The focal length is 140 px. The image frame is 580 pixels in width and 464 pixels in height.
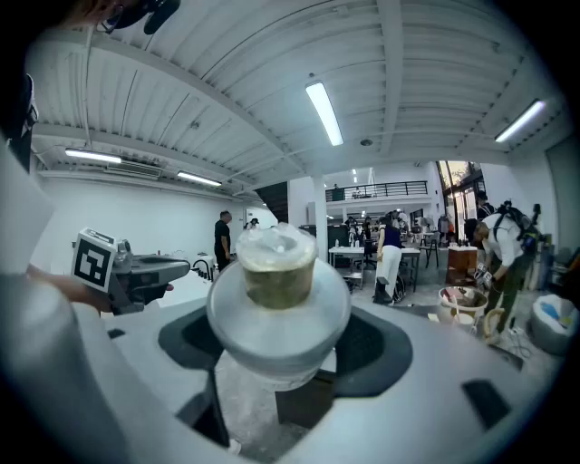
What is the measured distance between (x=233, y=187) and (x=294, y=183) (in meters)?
2.053

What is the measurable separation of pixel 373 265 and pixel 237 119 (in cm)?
375.0

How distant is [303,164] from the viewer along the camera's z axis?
3.114 m

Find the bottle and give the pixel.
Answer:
(279, 283)

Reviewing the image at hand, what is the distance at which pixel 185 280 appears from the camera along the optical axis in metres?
1.555

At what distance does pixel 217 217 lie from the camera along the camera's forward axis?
4404 millimetres

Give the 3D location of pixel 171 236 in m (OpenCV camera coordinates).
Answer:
(-3.091, 0.165, 3.132)

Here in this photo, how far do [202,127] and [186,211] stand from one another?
2.684 metres

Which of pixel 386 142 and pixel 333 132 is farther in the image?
pixel 386 142

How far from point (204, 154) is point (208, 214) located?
2203mm

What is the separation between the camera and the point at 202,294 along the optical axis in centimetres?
123.0

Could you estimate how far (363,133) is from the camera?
1.878 m

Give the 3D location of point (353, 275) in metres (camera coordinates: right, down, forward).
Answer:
(1.422, 0.921, 2.545)

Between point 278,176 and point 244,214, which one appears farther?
point 244,214

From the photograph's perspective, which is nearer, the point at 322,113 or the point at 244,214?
the point at 322,113

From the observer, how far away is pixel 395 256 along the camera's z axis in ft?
5.124

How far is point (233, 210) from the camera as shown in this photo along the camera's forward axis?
194.01 inches

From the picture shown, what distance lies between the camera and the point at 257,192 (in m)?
4.453
